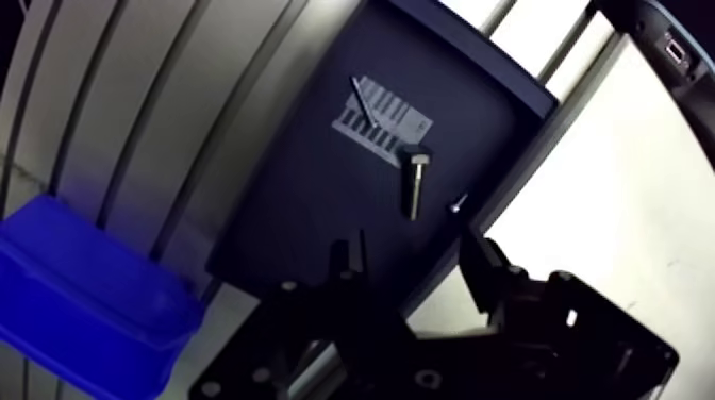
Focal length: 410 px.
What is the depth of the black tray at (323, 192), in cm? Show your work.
Actual size ≈ 12.6 cm
Opposite edges: (291, 115), (459, 226)
Size in pixels = √((459 - 291)² + (226 - 115)²) = 201 px
Depth = focal length × actual size / size in pixels = 410 × 12.6 / 201 = 25.7 cm
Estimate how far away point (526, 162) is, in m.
0.25
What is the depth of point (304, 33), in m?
0.22
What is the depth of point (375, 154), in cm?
24.5
